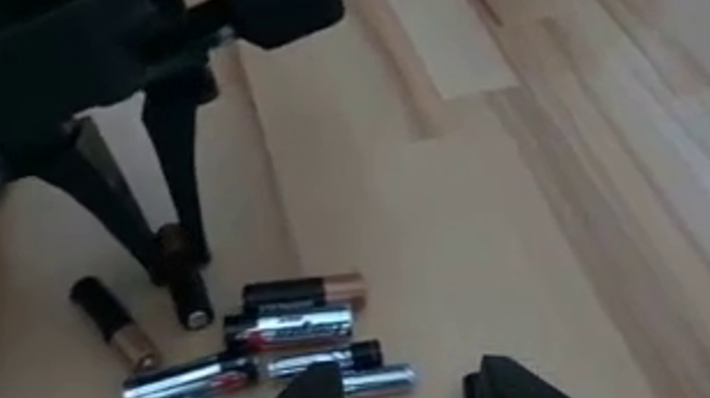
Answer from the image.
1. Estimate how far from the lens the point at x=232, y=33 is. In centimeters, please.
I'd estimate 27.1 centimetres.
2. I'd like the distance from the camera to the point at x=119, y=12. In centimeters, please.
Roughly 20.9 centimetres.
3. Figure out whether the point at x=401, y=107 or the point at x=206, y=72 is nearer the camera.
The point at x=206, y=72 sits closer.
